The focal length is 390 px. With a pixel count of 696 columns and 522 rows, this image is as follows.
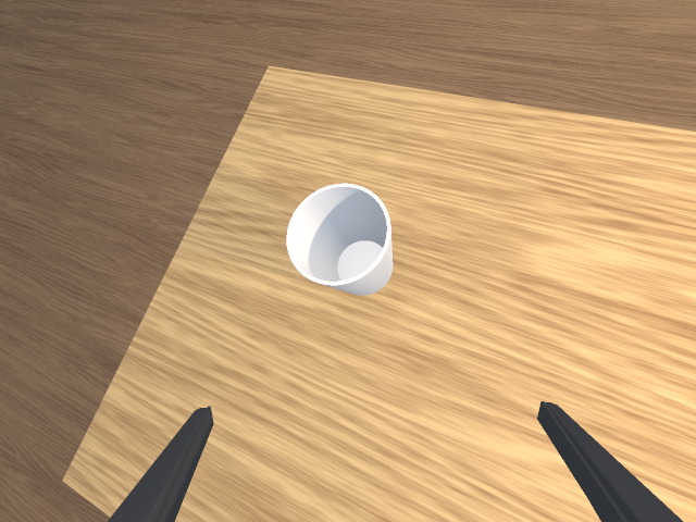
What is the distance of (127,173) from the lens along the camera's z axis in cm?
139.1

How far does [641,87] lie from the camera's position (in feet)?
3.314

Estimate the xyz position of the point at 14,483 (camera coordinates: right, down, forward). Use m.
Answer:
(-0.984, 0.656, 1.143)

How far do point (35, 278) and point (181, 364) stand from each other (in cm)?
130.7

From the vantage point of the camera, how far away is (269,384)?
39.2cm

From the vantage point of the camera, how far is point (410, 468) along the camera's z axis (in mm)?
338

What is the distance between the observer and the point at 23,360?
126.7 cm

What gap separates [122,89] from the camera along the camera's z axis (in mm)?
1531

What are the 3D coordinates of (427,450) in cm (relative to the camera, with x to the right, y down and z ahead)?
(7.0, 16.6, 33.9)

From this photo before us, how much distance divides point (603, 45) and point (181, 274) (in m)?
1.251

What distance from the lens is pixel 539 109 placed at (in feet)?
1.324

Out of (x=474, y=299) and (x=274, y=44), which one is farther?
(x=274, y=44)

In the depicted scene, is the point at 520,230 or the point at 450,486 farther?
the point at 520,230

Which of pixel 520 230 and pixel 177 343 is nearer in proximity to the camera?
pixel 520 230

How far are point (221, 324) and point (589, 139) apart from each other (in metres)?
0.425

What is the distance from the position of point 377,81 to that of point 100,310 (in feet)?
3.780

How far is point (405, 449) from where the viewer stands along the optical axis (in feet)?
1.127

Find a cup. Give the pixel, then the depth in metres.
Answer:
(343, 239), 0.395 metres
